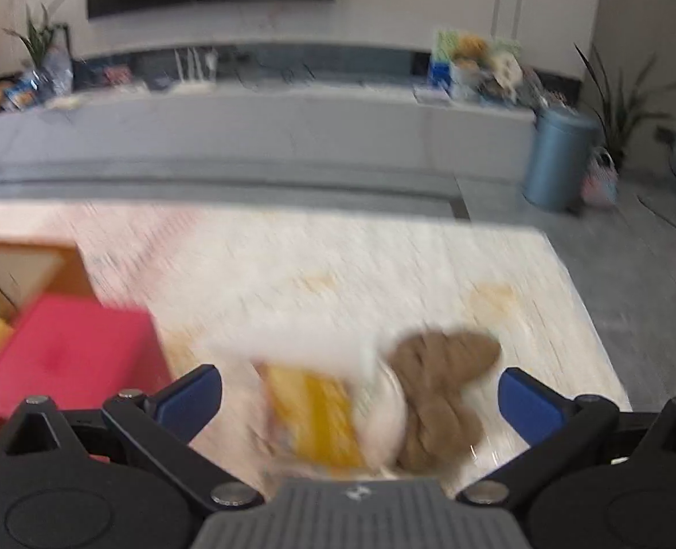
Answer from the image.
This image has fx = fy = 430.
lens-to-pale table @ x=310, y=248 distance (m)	0.56
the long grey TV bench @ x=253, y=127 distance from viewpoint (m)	1.69
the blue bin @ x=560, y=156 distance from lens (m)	1.43
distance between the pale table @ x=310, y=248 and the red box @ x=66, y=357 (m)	0.36
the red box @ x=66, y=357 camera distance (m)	0.24
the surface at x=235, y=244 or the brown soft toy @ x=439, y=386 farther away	surface at x=235, y=244
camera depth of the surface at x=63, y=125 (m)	1.71
